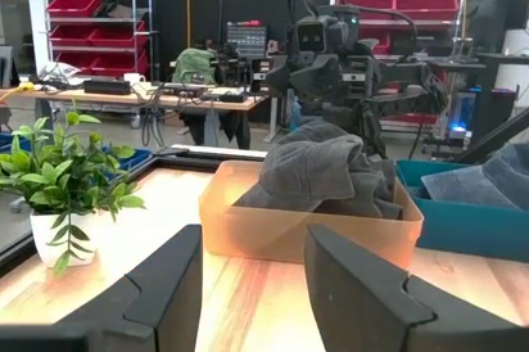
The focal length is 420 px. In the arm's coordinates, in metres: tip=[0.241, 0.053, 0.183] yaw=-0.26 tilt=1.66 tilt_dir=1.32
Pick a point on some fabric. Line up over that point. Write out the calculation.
Fabric: pixel (321, 177)
Going straight down, the gripper lands: below the picture
Error right in the picture ≈ 0.104 m
Error up in the picture ≈ 0.340 m
Picture right, in the arm's axes = (cos(yaw), sin(yaw)) = (cos(-0.26), sin(-0.26)) = (0.966, -0.257)
Picture up, in the arm's axes = (-sin(yaw), cos(yaw)) = (0.257, 0.966)
Move = error right · picture right + error up · picture up = 0.104 · (0.966, -0.257) + 0.340 · (0.257, 0.966) = (0.188, 0.302) m
Target = tip + move = (0.241, 0.053) + (0.188, 0.302) = (0.429, 0.355) m
Length of the move = √(0.188² + 0.302²) = 0.356 m
Already lined up (within 0.02 m)? 0.356 ≥ 0.02, so no
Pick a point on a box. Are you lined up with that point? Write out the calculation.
Box: pixel (253, 233)
Going straight down, the gripper lands: below the picture
Error right in the picture ≈ 0.034 m
Error up in the picture ≈ 0.350 m
Picture right, in the arm's axes = (cos(yaw), sin(yaw)) = (cos(-0.26), sin(-0.26)) = (0.966, -0.257)
Picture up, in the arm's axes = (-sin(yaw), cos(yaw)) = (0.257, 0.966)
Move = error right · picture right + error up · picture up = 0.034 · (0.966, -0.257) + 0.350 · (0.257, 0.966) = (0.123, 0.329) m
Target = tip + move = (0.241, 0.053) + (0.123, 0.329) = (0.364, 0.382) m
Length of the move = √(0.123² + 0.329²) = 0.351 m
Lined up (within 0.02 m)? 0.351 ≥ 0.02, so no
